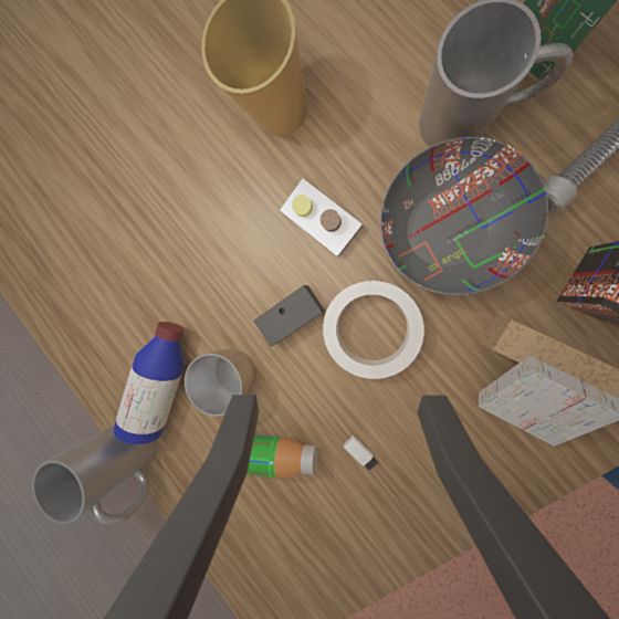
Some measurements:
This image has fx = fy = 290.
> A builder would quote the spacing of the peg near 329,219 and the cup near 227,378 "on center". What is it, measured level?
9 in
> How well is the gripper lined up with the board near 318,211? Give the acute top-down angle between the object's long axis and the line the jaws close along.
39°
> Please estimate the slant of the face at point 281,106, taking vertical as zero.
7°
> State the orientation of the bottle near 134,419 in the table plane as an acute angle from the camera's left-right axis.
69°
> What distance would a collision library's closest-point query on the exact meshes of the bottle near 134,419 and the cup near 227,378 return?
1 in
